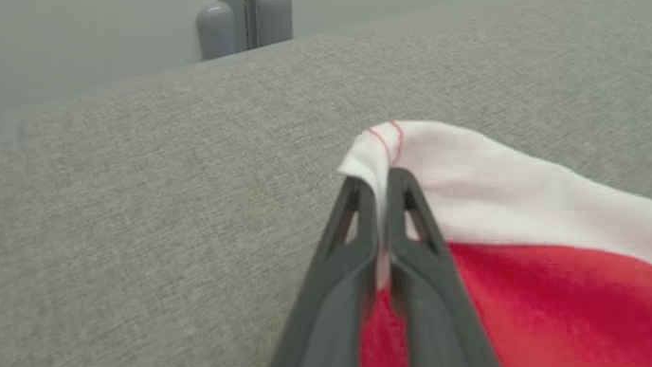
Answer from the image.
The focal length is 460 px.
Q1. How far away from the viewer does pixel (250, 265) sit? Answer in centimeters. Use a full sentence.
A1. The camera sees pixel (250, 265) at a depth of 15 centimeters.

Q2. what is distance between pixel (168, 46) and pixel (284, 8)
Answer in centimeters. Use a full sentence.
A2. The vector from pixel (168, 46) to pixel (284, 8) has a length of 14 centimeters.

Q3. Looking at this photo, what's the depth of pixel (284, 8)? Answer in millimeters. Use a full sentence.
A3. From where the picture was taken, pixel (284, 8) is about 550 millimeters away.

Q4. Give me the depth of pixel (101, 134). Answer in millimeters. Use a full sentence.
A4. Pixel (101, 134) appears at a camera distance of 192 millimeters.

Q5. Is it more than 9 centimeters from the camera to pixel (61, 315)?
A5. Yes.

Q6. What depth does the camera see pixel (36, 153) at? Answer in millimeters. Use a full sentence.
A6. The camera is separated from pixel (36, 153) by 185 millimeters.

